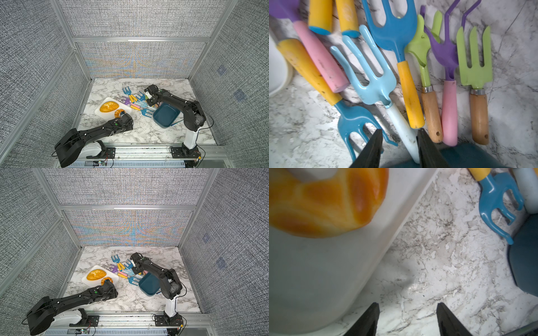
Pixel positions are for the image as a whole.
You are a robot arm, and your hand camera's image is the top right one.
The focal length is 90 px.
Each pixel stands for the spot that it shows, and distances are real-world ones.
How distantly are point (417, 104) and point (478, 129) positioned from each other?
0.386 feet

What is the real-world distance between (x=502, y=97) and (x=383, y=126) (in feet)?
0.78

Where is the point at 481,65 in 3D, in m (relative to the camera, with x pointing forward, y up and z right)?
(0.175, 0.028, 0.153)

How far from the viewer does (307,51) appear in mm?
137

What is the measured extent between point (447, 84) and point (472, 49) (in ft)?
0.23

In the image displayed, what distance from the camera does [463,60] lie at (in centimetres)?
15.7

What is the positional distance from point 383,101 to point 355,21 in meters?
0.12

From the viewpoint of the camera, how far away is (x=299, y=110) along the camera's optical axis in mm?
158

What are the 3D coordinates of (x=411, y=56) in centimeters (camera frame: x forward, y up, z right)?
(16.4, 4.1, 2.0)

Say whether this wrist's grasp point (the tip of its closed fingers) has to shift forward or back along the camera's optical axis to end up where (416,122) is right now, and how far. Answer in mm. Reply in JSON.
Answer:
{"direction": "forward", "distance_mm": 57}

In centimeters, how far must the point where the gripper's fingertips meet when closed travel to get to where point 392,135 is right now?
9.2

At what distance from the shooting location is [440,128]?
0.16 metres

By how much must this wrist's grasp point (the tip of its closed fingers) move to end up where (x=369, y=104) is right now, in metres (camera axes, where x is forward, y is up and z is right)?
(0.056, 0.016, -0.050)

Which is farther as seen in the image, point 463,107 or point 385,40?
point 463,107

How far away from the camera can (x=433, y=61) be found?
0.548ft

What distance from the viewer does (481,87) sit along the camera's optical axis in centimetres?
16.4

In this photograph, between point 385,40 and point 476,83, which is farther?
point 476,83

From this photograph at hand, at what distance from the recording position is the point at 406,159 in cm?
18.0

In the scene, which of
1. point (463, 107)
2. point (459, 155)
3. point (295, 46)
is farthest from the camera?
point (463, 107)

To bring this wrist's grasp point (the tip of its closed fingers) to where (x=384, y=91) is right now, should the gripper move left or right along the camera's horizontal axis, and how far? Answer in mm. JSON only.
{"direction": "left", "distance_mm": 26}

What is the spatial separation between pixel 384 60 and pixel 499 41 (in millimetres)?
213

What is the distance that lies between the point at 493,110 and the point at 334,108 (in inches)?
11.84

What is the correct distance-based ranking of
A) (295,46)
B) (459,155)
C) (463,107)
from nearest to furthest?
(295,46)
(459,155)
(463,107)

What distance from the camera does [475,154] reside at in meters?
0.15

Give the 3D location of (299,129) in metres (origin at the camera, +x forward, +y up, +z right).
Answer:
(0.161, -0.077, -0.172)

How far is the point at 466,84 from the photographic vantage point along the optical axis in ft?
0.52
